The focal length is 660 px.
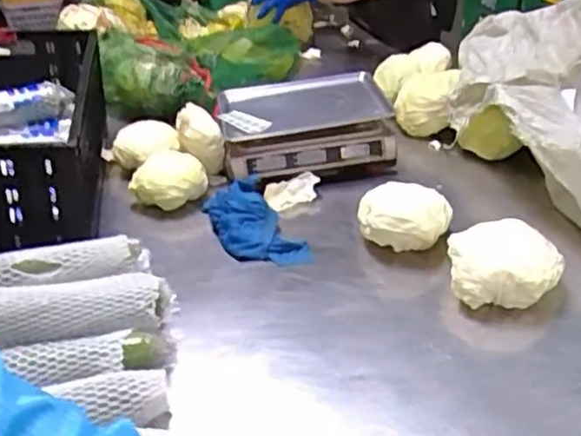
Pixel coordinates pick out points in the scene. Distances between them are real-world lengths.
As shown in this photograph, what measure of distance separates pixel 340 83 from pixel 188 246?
48.5 cm

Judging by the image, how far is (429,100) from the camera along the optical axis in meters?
1.346

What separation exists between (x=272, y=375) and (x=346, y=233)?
1.104ft

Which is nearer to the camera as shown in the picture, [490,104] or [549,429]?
[549,429]

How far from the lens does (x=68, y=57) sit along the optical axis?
4.567 ft

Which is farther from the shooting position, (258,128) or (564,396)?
(258,128)

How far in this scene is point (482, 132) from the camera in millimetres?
1254

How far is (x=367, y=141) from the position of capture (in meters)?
1.251

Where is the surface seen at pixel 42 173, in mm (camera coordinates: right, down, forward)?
(-355, -64, 956)

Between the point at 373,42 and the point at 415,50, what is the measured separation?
0.287 m

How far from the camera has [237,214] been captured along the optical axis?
112.8 centimetres

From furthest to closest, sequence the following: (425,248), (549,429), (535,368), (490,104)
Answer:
(490,104)
(425,248)
(535,368)
(549,429)

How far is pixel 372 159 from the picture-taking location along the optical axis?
126.5 centimetres

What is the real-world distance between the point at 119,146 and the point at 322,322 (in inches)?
22.94

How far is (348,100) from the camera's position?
51.89 inches

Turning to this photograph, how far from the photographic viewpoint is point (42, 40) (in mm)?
1386

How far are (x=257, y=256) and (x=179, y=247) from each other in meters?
0.148

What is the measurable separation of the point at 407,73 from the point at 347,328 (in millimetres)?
681

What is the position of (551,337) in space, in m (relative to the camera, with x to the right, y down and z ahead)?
(0.373, 0.170, 0.937)

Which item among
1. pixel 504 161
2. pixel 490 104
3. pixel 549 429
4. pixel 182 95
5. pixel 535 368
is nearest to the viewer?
pixel 549 429

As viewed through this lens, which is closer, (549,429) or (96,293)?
(549,429)

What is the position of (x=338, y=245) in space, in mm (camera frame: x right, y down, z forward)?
(82, 47, 1136)

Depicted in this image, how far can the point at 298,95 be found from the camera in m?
1.349
